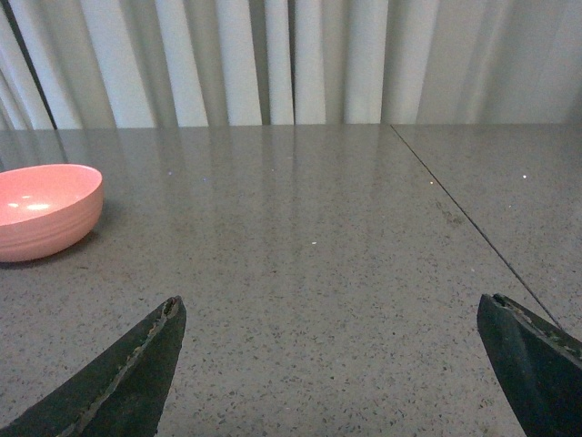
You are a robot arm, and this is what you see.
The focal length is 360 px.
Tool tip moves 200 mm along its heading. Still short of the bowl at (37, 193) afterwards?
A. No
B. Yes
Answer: B
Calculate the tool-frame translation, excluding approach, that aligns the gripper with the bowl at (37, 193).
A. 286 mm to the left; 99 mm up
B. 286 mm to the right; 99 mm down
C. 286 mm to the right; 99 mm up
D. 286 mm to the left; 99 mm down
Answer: D
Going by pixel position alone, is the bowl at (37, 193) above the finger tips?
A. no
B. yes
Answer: B
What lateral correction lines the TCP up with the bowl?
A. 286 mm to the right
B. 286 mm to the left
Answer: B
